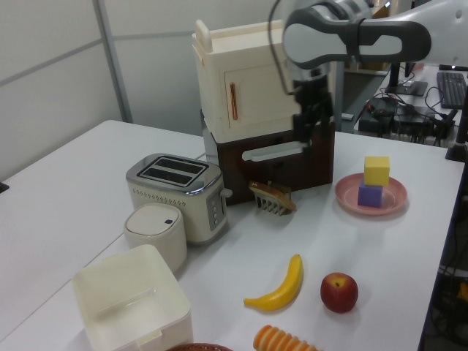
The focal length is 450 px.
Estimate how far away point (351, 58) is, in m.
0.718
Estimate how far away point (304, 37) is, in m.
0.745
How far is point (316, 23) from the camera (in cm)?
73.1
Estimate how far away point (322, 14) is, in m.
0.746
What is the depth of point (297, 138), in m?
0.948
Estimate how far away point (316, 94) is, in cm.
92.4
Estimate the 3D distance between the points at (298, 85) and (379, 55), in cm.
25.9
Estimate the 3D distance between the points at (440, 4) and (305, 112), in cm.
35.3
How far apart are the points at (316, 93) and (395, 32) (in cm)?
27.9
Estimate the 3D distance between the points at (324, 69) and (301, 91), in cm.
6.4
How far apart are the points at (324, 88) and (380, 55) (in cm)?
24.5
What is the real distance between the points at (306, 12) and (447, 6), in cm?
22.0
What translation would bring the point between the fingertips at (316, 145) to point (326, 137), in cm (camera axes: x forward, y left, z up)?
2.6, -2.7, 2.2
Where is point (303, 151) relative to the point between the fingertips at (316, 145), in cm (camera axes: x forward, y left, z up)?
-4.1, 3.8, -1.4
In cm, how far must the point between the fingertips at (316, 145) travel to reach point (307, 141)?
6.4
